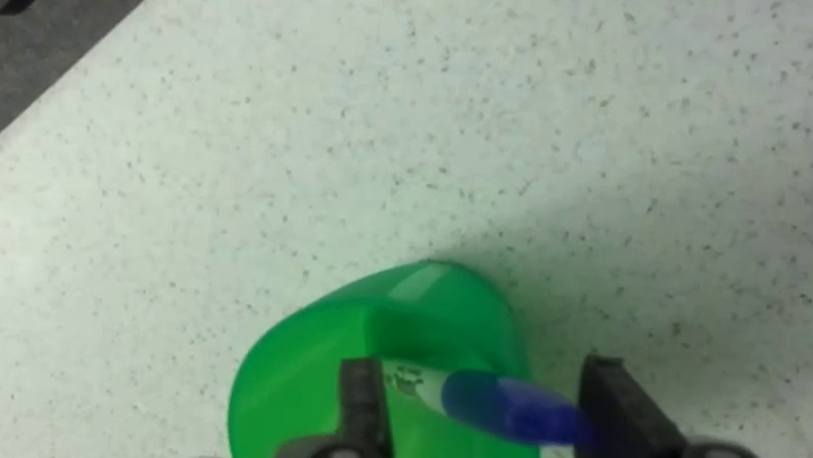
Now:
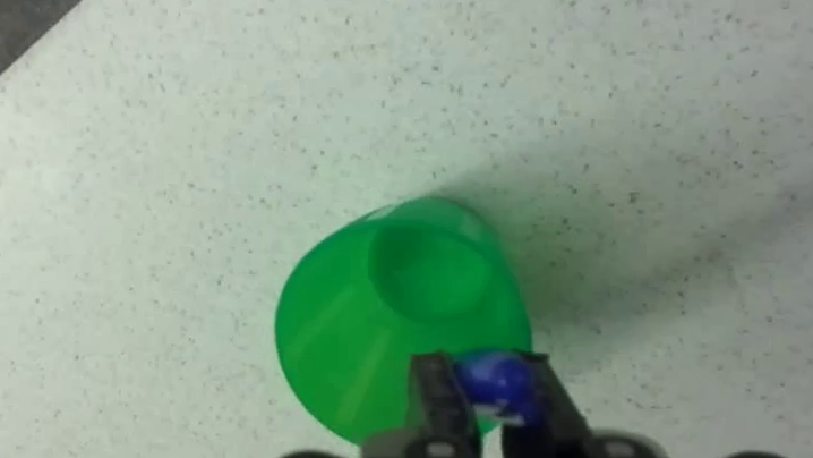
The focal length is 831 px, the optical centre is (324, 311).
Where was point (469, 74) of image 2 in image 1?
[484, 178]
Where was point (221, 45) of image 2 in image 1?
[204, 136]
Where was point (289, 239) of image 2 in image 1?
hidden
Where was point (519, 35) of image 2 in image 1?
[543, 136]
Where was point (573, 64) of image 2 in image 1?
[607, 171]
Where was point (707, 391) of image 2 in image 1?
out of view
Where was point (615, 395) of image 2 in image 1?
out of view
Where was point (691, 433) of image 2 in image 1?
out of view
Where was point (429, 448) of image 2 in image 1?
on the gripper
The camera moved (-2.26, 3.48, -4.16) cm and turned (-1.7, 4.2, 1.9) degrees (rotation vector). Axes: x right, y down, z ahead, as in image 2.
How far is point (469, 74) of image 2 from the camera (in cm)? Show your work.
Same point in image 1: (484, 178)
Lens distortion: small
Corrected for the turn = (484, 178) rotated by (1.7, -4.2, -1.9) degrees = (417, 150)
Shift in y = 150 - 74 = 76 px
Pixels from centre = 150 - 311 = -161 px
Depth = (focal length · move down - pixels from centre · move ahead) / shift = (831 · 3.48 - (-161) · (-4.16)) / 76 = (2891.88 - 669.76) / 76 = 2222.12 / 76 = 29.2 cm
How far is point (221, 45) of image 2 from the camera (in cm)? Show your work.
Same point in image 1: (204, 136)
Lens distortion: small
Corrected for the turn = (204, 136) rotated by (1.7, -4.2, -1.9) degrees = (134, 113)
Shift in x = 134 - 221 = -87 px
Pixels from centre = 134 - 324 = -190 px
Depth = (focal length · move right - pixels from centre · move ahead) / shift = (831 · (-2.26) - (-190) · (-4.16)) / (-87) = (-1878.06 - 790.4) / (-87) = -2668.46 / (-87) = 30.7 cm
